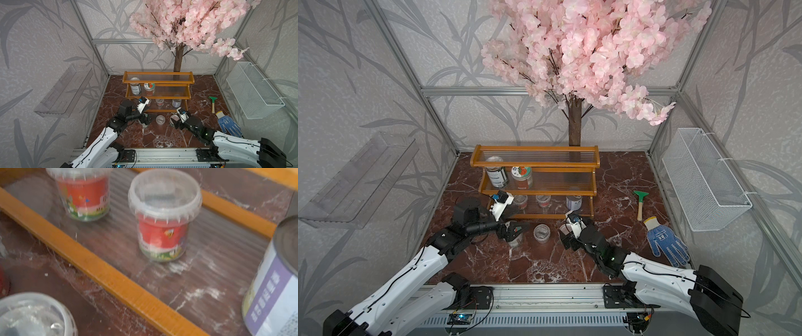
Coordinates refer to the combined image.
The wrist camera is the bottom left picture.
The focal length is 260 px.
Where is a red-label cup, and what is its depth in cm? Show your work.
Location: (77, 179)
Endpoints: (48, 173), (108, 179)
Size in pixels = sqrt((108 - 48)**2 + (179 - 173)**2) = 60 px
True size ~ 5.9 cm
Depth = focal length * true size / size in pixels = 260 * 5.9 / 60 = 25.6 cm
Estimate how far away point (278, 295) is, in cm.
18.4
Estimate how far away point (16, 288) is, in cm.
26.6
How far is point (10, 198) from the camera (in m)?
0.314
